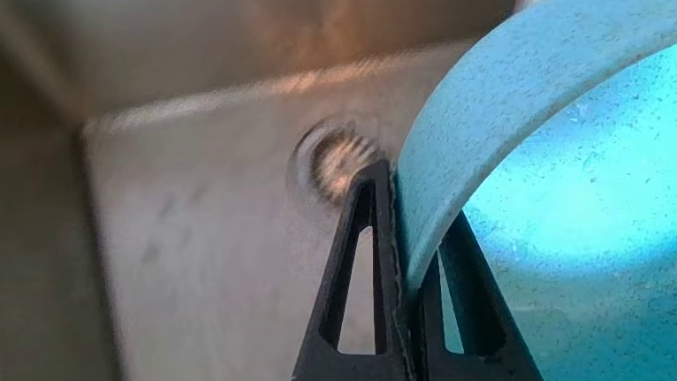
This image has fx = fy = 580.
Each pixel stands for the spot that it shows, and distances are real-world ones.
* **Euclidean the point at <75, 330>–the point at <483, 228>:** 13.1 in.
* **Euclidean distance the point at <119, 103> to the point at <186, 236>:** 5.3 in.
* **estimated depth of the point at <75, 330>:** 15.3 in.
